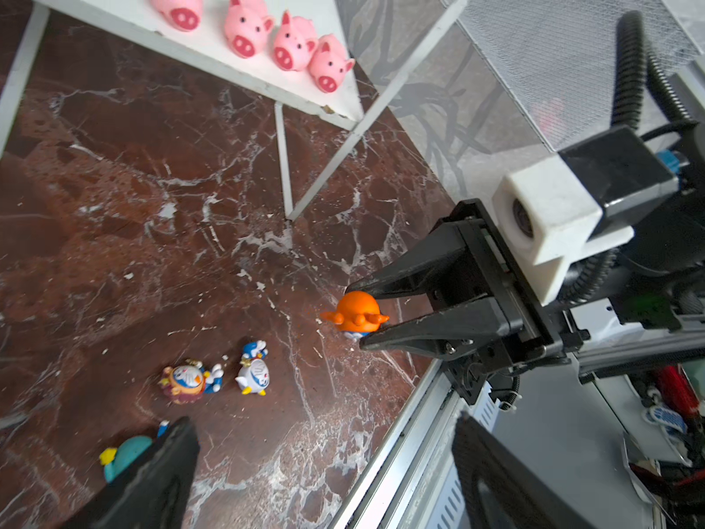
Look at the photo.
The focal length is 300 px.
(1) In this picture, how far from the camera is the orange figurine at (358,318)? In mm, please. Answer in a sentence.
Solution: The orange figurine at (358,318) lies at roughly 172 mm from the camera.
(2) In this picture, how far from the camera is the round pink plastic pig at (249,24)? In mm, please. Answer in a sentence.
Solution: The round pink plastic pig at (249,24) lies at roughly 210 mm from the camera.
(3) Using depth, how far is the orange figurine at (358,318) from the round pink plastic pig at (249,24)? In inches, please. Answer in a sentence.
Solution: Measured point to point, the orange figurine at (358,318) and the round pink plastic pig at (249,24) are 8.1 in apart.
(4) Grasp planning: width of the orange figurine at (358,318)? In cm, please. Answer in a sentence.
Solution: Measured across, the orange figurine at (358,318) comes to 2.7 cm.
